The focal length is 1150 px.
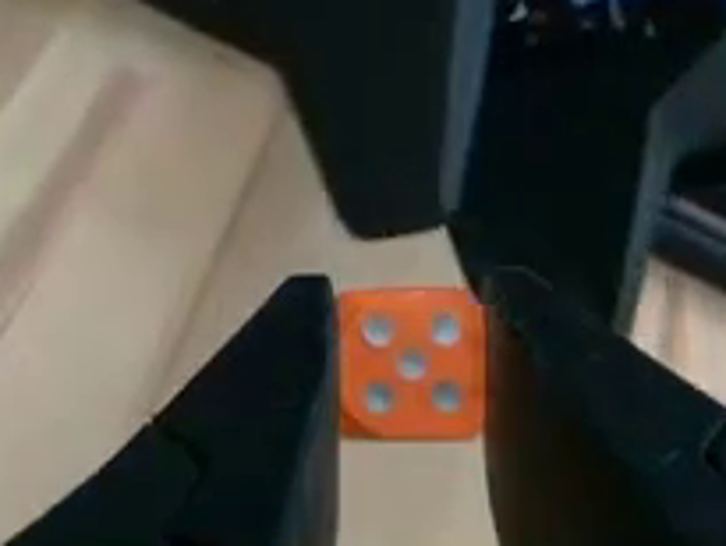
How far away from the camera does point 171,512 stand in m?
0.07

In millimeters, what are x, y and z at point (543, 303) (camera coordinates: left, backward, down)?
(-15, -98, 2)

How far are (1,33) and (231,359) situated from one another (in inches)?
16.12

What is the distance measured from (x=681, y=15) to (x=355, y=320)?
4.92 inches

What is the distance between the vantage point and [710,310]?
1.792 feet

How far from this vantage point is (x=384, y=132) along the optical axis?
0.375ft

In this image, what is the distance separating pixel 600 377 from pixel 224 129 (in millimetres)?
409

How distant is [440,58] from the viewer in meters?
0.11

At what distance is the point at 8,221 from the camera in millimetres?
404

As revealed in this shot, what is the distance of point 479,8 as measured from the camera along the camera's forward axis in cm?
11.8

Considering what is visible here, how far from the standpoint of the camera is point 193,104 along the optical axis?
0.48m

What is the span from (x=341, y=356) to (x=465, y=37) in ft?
0.12

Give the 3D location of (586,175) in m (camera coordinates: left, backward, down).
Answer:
(-0.034, -0.179, -0.015)

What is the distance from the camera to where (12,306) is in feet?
1.26

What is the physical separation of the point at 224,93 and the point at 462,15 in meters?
0.39

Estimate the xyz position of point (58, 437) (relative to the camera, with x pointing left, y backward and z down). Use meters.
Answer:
(0.096, -0.364, 0.051)

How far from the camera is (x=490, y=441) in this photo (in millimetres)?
100
